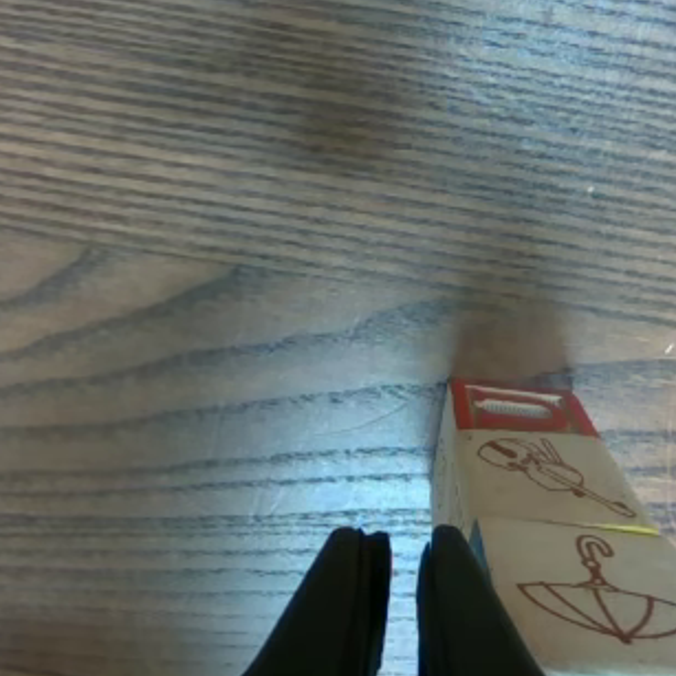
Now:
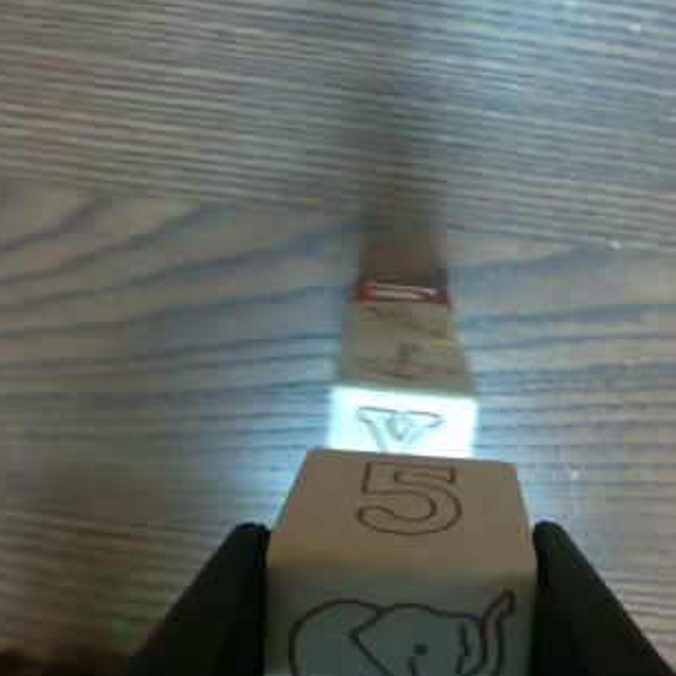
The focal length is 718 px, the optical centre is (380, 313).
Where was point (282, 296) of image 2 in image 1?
[343, 396]
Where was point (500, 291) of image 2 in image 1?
[647, 399]
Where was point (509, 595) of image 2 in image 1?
moved
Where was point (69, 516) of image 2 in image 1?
[35, 671]
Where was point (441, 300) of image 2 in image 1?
[582, 422]
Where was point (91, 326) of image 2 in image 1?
[72, 428]
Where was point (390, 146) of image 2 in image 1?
[510, 195]
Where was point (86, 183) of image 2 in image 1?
[72, 233]
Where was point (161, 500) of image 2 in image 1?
[162, 656]
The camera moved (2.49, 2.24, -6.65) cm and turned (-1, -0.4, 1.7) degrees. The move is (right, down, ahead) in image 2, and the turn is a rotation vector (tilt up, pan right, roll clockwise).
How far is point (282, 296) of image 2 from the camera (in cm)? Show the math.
Match in image 1: (343, 396)
Lens distortion: small
Corrected for the turn = (343, 396) rotated by (1, 0.4, -1.7) degrees = (350, 384)
Parallax in y = 384 - 296 = 88 px
Pixels from centre = 384 - 313 = 71 px
Depth = (focal length * move down - pixels from centre * move ahead) / parallax = (718 * 2.24 - 71 * (-6.65)) / 88 = (1608.32 - (-472.15)) / 88 = 2080.47 / 88 = 23.6 cm
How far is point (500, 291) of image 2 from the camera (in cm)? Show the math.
Match in image 1: (647, 399)
Lens distortion: small
Corrected for the turn = (647, 399) rotated by (1, 0.4, -1.7) degrees = (654, 378)
Parallax in x = 654 - 500 = 154 px
Pixels from centre = 654 - 380 = 274 px
Depth = (focal length * move right - pixels from centre * move ahead) / parallax = (718 * 2.49 - 274 * (-6.65)) / 154 = (1787.82 - (-1822.1)) / 154 = 3609.92 / 154 = 23.4 cm
